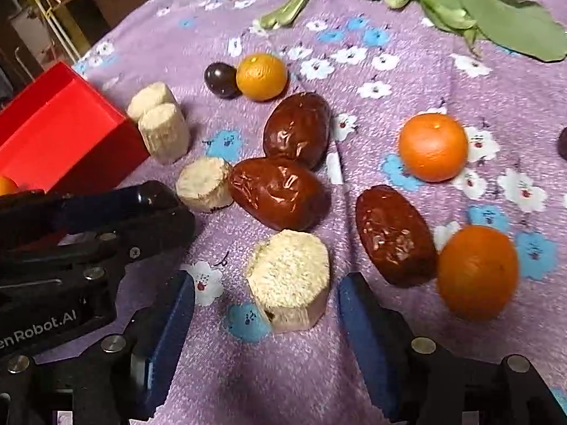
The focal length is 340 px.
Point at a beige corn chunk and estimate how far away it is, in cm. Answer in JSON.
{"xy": [287, 273], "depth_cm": 11.9}
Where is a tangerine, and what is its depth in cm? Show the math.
Pixel: (262, 77)
Edges: (236, 77), (288, 77)
Size in the image = 288 - 236 = 52 px
Physical size: about 3.3 cm
Distance from the camera = focal length * physical size / size in the image = 340 * 3.3 / 52 = 21.6 cm
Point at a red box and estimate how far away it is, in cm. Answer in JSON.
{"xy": [60, 139], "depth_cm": 27.8}
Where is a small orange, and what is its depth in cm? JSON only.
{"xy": [477, 278], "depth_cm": 9.3}
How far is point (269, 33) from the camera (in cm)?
28.0
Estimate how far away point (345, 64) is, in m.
0.217
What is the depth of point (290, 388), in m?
0.112
